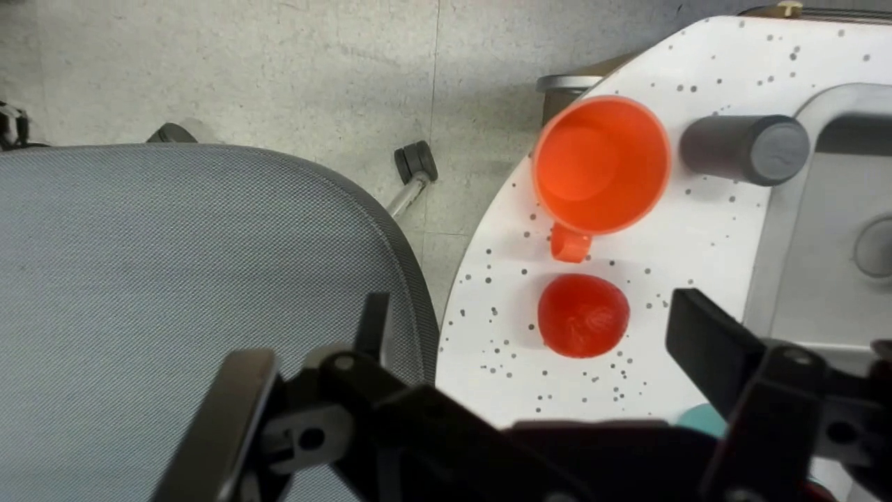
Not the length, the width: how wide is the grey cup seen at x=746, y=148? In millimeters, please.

~28 mm

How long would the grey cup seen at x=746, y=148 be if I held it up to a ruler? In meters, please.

~0.057 m

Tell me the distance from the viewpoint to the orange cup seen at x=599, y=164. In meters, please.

~0.253 m

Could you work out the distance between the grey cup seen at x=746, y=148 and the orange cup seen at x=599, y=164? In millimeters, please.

~67 mm

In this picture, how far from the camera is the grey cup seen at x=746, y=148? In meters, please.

~0.200 m

